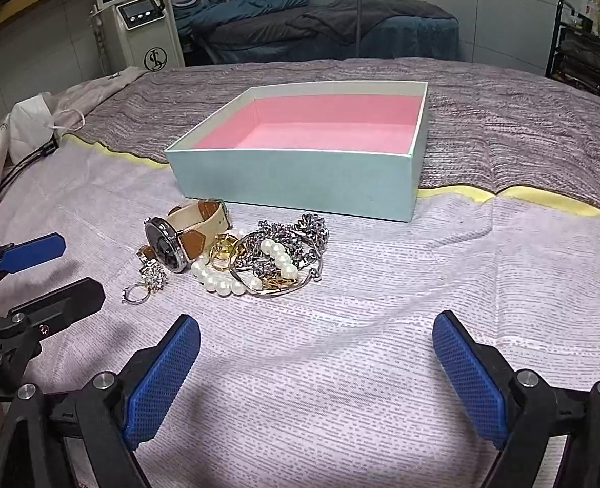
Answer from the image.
Length of the straight line joining the surface at (260, 209) and the surface at (330, 471) (inches)?
About 7.2 in

Distance of the surface at (104, 257) relative to the surface at (401, 369) (inches)?
About 9.4 in

Please estimate how far the surface at (521, 203) lies from the surface at (393, 457). Answer in inches.
About 7.0 in

I'd like the distance from the camera to the surface at (104, 257). Answer in inches.
About 9.0 in

What distance separates the surface at (521, 203) from the camera (inches)?
About 6.9 in

From where this photo was taken, how far away is the surface at (401, 369) (inches)?
About 4.9 in

